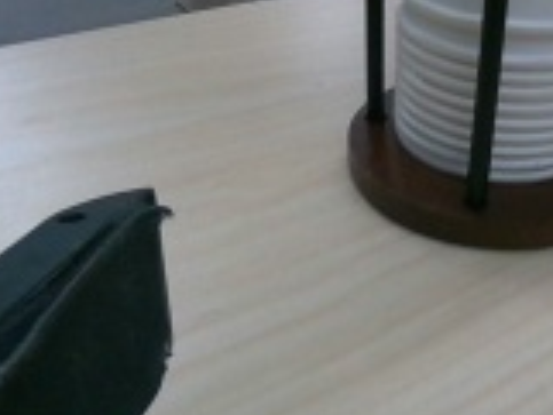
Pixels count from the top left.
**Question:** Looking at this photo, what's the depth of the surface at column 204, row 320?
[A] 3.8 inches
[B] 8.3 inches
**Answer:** B

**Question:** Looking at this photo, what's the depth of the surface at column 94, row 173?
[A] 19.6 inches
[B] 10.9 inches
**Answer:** B

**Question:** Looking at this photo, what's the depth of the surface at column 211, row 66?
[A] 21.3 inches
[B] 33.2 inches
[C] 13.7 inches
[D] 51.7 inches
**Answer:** C

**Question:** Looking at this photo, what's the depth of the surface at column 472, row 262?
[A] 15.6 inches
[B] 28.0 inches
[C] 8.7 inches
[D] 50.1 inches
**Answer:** C

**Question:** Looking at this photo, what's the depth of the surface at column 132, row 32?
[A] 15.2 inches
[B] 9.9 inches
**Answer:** A

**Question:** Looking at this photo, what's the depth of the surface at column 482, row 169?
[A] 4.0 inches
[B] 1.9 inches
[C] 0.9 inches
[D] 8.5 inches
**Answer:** D

